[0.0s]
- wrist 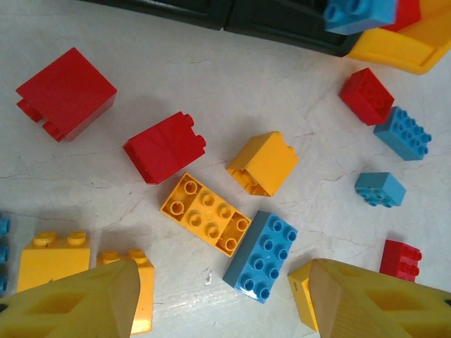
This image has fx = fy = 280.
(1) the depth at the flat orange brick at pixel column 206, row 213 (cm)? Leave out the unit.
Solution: 19.2
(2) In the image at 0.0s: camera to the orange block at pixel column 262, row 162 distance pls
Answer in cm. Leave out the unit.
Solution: 19.9
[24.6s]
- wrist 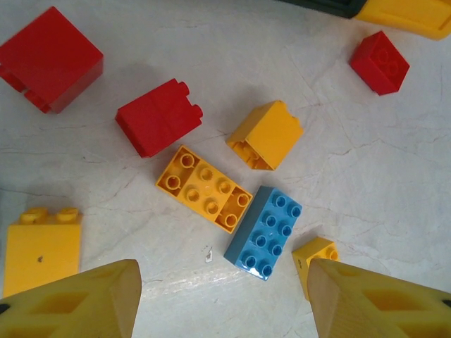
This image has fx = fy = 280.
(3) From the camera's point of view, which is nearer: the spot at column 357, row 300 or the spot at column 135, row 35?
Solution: spot at column 357, row 300
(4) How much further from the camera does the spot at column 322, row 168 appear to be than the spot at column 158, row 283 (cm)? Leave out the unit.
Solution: 5.6
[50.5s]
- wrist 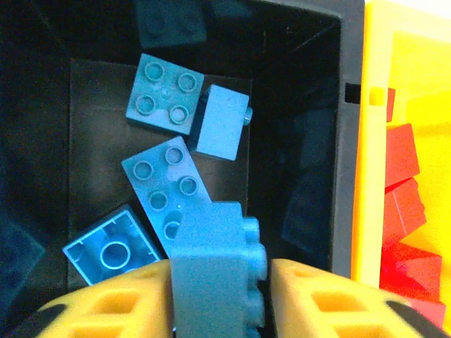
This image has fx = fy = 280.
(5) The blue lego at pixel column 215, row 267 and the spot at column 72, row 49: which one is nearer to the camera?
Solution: blue lego at pixel column 215, row 267
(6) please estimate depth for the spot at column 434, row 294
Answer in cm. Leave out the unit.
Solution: 17.5
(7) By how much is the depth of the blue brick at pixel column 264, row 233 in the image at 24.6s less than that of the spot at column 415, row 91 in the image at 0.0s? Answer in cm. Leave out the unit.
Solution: 13.1
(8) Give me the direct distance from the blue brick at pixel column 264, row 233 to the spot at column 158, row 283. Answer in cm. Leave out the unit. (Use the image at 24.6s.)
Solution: 8.3
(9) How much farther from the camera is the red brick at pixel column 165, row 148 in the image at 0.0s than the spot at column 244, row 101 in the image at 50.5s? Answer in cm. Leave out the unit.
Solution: 3.8
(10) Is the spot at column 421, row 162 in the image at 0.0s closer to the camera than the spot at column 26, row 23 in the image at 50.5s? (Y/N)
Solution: N.
